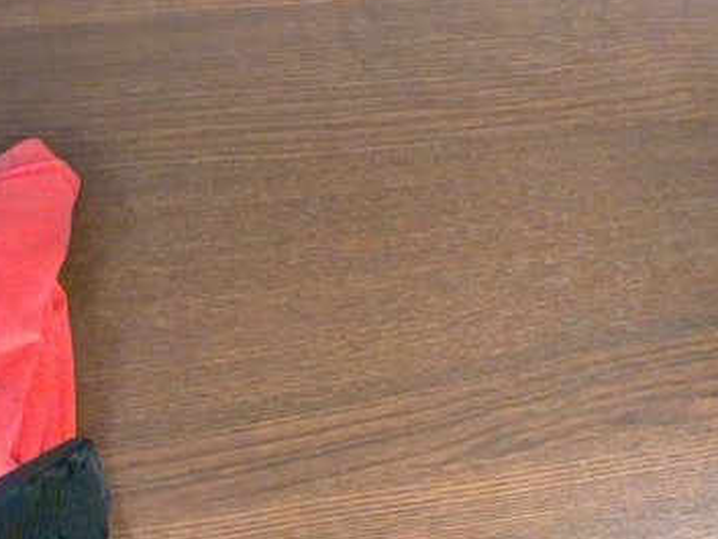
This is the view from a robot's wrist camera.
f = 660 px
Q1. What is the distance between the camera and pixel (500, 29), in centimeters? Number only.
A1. 39.4

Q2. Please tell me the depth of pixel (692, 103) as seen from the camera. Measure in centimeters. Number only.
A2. 37.5

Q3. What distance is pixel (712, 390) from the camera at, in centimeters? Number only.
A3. 32.3

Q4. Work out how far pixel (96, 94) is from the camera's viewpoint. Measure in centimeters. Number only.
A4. 38.7

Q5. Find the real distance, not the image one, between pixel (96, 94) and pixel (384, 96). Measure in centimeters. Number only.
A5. 16.2

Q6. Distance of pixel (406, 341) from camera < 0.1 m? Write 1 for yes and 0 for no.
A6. 0

